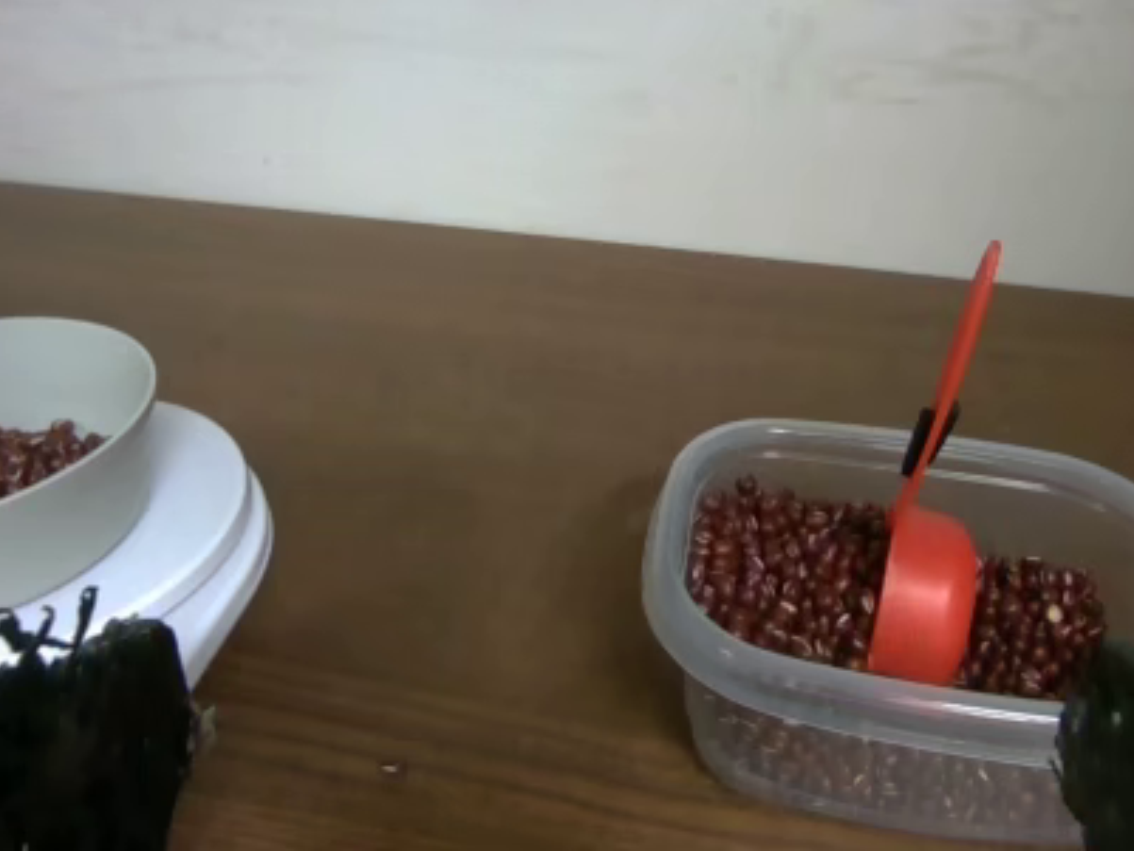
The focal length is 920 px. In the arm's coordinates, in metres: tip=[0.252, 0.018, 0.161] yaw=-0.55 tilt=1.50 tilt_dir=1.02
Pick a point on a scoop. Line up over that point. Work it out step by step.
Scoop: pixel (934, 566)
Going straight down, the gripper lands: below the image
Gap right in the image: about 0.088 m
Gap up in the image: about 0.137 m
Image right, in the arm's axes = (cos(yaw), sin(yaw)) = (cos(-0.55), sin(-0.55)) = (0.853, -0.523)
Image up, in the arm's axes = (-sin(yaw), cos(yaw)) = (0.523, 0.853)
Move = gap right * image right + gap up * image up = 0.088 * (0.853, -0.523) + 0.137 * (0.523, 0.853) = (0.147, 0.071) m
Target = tip + move = (0.252, 0.018) + (0.147, 0.071) = (0.399, 0.089) m
Length of the move = sqrt(0.147^2 + 0.071^2) = 0.163 m
Lined up before the move (within 0.02 m)? 0.163 >= 0.02, so no
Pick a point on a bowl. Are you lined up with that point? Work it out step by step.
Bowl: pixel (21, 371)
Going straight down, the gripper lands: below the image
Gap right in the image: about -0.223 m
Gap up in the image: about 0.216 m
Image right, in the arm's axes = (cos(yaw), sin(yaw)) = (cos(-0.55), sin(-0.55)) = (0.853, -0.523)
Image up, in the arm's axes = (-sin(yaw), cos(yaw)) = (0.523, 0.853)
Move = gap right * image right + gap up * image up = -0.223 * (0.853, -0.523) + 0.216 * (0.523, 0.853) = (-0.077, 0.301) m
Target = tip + move = (0.252, 0.018) + (-0.077, 0.301) = (0.175, 0.319) m
Length of the move = sqrt((-0.077)^2 + 0.301^2) = 0.311 m
Lined up (within 0.02 m)? 0.311 >= 0.02, so no
